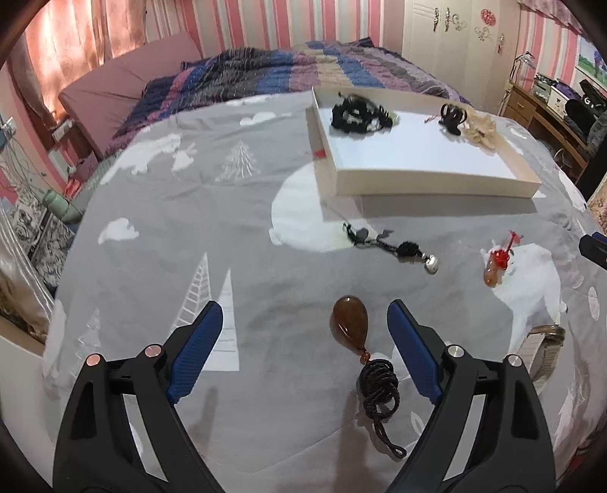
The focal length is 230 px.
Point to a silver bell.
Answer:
(431, 264)

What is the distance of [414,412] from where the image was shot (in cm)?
11.6

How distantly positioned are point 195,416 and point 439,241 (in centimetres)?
24.8

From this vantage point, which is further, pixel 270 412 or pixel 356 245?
pixel 356 245

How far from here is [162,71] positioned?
1.34 m

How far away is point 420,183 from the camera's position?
8.28 inches

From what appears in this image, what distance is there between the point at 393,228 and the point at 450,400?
17.2 cm

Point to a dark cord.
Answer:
(379,391)

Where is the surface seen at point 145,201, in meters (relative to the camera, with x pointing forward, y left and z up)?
(0.240, 0.195, 0.049)

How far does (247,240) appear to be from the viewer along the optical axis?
0.660 ft

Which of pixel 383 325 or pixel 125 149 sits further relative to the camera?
pixel 125 149

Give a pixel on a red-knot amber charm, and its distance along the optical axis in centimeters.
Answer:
(493,266), 16.7 centimeters

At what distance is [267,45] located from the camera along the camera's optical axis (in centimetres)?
196.8

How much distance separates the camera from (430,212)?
21.1cm

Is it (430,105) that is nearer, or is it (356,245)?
(356,245)

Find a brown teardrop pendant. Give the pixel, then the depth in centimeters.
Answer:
[349,322], 15.2 centimeters

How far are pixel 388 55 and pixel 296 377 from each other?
2407 mm

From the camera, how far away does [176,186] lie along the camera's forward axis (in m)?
0.25

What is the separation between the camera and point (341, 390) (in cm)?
13.1

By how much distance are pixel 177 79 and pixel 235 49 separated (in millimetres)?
532

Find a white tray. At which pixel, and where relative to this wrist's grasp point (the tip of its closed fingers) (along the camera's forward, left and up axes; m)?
(436,186), offset (0.082, -0.140, 0.093)

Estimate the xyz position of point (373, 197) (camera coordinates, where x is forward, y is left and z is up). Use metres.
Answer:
(0.223, -0.070, 0.045)
